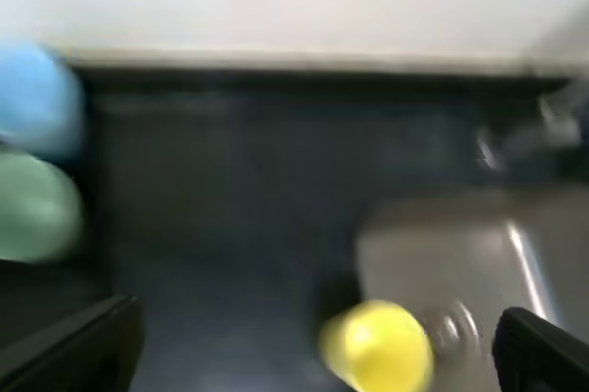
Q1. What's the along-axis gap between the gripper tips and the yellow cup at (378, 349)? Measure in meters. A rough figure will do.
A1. Approximately 0.17 m.

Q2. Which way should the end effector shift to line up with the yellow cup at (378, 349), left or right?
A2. Right.

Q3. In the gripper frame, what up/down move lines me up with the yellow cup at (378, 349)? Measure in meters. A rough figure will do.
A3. Down by 0.18 m.

